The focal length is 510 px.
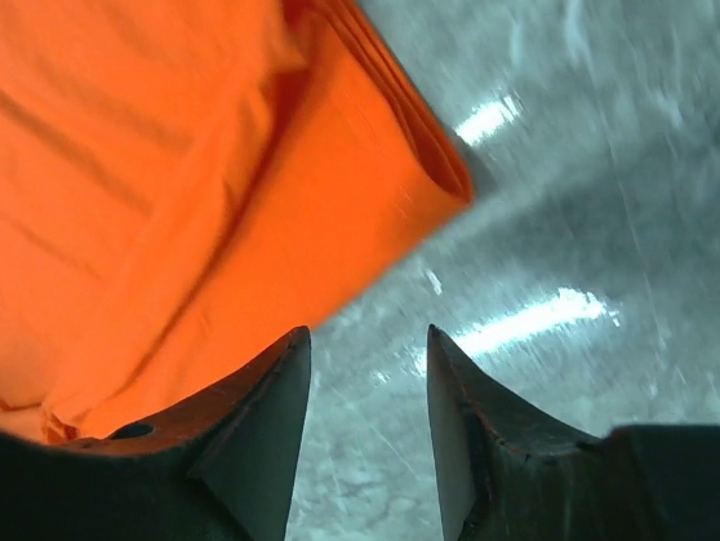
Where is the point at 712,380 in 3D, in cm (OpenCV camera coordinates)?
(10.5, 3.3, 14.4)

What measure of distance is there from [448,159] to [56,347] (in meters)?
0.357

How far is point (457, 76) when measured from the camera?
0.154 m

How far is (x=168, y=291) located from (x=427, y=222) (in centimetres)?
15.6

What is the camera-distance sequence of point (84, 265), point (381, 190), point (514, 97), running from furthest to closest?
point (84, 265) > point (381, 190) > point (514, 97)

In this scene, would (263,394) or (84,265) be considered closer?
(263,394)

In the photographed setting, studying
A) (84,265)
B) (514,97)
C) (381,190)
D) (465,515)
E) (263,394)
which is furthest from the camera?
(84,265)

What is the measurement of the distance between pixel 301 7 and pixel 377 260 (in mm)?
89

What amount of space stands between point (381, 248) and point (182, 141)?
10.7 cm

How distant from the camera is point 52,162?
29.4cm

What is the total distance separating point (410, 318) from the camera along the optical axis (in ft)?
0.648

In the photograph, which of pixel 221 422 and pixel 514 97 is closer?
pixel 221 422

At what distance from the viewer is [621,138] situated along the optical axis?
13.6cm

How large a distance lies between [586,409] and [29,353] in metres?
0.432

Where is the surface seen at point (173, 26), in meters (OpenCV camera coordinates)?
(-0.075, -0.098, 0.208)

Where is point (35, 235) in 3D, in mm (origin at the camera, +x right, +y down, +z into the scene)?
(-211, -23, 339)

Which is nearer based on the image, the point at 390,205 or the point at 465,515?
the point at 465,515

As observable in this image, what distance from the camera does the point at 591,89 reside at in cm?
13.6

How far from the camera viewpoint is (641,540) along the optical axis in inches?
1.19

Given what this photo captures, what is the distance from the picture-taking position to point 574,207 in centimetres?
14.9

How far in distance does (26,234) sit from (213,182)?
215mm

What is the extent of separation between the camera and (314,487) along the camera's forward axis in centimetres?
27.6

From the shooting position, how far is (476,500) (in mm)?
66
